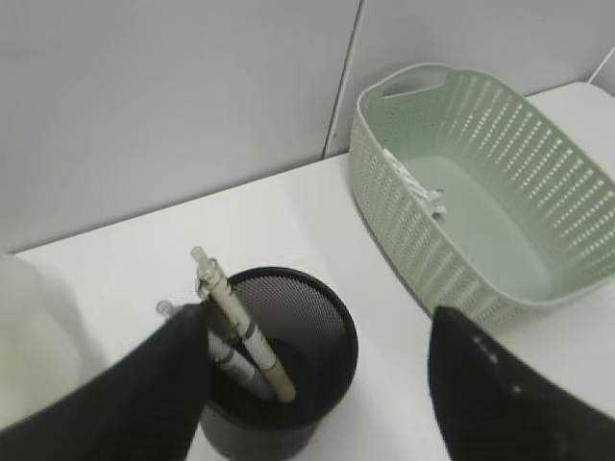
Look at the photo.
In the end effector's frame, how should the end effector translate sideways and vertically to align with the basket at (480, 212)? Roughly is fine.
6 inches right, then 3 inches down
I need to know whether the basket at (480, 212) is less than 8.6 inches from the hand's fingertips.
No
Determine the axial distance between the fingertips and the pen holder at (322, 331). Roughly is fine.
Around 5 inches
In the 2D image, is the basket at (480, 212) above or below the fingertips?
Above
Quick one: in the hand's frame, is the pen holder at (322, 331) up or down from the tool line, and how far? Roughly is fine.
3 inches down
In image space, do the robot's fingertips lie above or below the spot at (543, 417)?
Above
